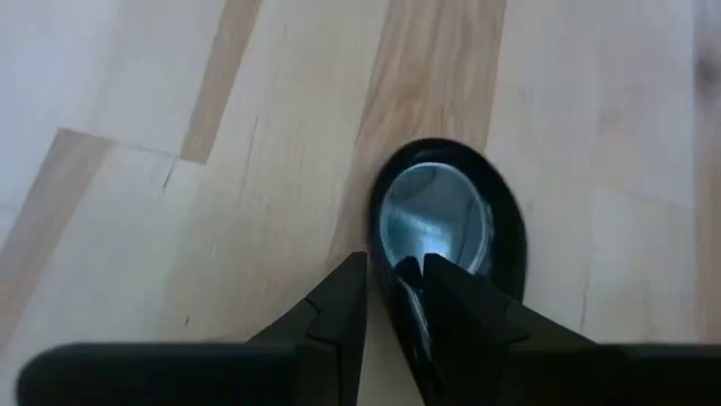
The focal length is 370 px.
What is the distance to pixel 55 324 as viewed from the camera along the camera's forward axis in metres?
0.099

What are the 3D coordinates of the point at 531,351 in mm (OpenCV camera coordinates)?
(25, 22, 54)

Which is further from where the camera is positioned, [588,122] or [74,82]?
[588,122]

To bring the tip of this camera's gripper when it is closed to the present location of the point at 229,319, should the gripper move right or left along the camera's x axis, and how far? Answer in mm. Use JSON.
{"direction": "left", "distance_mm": 49}

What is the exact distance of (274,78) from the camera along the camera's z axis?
125 millimetres

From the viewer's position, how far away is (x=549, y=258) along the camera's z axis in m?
0.126

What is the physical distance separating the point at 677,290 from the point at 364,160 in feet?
0.401

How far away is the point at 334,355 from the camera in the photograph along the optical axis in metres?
0.055

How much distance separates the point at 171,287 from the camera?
0.105 meters

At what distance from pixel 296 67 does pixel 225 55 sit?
0.078ft

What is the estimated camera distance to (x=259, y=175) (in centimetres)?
11.7

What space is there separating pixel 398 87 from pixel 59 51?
0.110 metres

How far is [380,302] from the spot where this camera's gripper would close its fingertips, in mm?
14

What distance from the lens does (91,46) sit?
0.117 meters

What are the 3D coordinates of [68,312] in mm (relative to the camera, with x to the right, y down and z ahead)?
(-80, 30, 100)

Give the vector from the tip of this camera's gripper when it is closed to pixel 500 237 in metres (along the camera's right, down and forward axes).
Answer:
(0.035, -0.008, 0.011)

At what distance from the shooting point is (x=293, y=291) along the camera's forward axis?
0.363ft

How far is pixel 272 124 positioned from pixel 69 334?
82 millimetres

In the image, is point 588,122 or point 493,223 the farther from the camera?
point 588,122

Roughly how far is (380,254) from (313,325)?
0.161 ft

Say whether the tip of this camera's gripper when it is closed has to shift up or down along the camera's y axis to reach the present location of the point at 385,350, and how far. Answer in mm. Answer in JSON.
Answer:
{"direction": "down", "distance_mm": 25}

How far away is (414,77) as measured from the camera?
0.133 metres

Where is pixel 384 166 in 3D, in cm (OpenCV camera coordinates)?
(0.8, -1.2, 12.0)

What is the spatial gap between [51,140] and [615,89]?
0.201 meters
